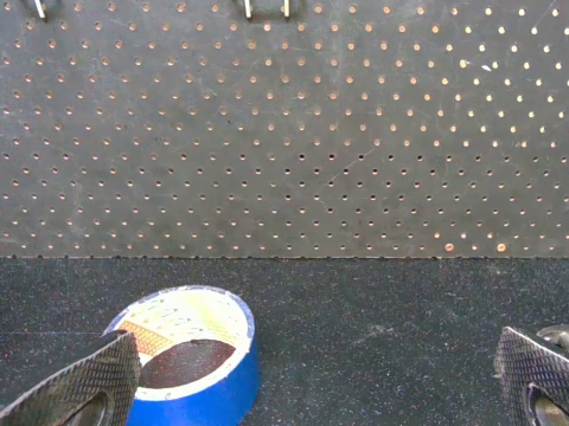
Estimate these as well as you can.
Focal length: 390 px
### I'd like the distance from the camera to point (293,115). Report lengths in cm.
approx. 32.3 cm

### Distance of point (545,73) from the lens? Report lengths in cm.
approx. 29.2 cm

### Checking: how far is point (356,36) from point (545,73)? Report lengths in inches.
approx. 6.1 in

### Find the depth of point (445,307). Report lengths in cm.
approx. 31.3 cm

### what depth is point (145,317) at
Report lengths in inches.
approx. 10.6 in

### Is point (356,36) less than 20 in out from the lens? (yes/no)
yes

